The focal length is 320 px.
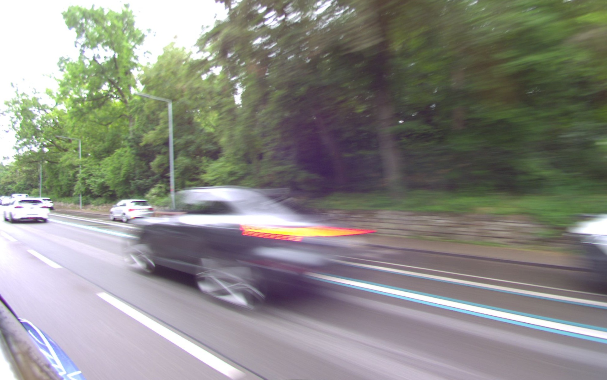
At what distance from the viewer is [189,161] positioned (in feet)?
75.4

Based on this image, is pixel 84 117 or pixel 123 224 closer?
pixel 123 224

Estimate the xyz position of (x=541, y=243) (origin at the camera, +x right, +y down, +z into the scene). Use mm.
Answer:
(6858, 1477, 8899)

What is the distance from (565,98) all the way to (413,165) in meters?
6.99

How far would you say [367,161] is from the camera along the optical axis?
62.5ft

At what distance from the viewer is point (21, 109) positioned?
40348 millimetres

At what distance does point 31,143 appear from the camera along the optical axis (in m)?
43.0

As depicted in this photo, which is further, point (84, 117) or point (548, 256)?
point (84, 117)

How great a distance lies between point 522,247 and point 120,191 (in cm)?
3043

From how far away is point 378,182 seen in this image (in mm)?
15612

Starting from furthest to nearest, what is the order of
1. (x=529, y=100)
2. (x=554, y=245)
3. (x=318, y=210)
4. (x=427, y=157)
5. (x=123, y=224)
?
(x=123, y=224)
(x=427, y=157)
(x=529, y=100)
(x=554, y=245)
(x=318, y=210)

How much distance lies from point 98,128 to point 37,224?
83.6 ft

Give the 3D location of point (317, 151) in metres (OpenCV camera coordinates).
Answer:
(1.12, -2.11, 18.51)

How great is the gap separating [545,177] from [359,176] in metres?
8.33

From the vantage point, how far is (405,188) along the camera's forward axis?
12.4 metres

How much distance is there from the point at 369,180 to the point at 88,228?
14260 mm

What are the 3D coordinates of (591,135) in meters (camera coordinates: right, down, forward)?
(11.67, -2.08, 12.60)

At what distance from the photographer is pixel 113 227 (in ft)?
53.4

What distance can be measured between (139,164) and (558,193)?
99.4ft

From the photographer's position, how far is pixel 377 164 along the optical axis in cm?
1799

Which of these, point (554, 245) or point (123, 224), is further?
point (123, 224)

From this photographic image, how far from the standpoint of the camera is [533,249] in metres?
8.80

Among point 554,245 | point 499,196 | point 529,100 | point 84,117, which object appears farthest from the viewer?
point 84,117
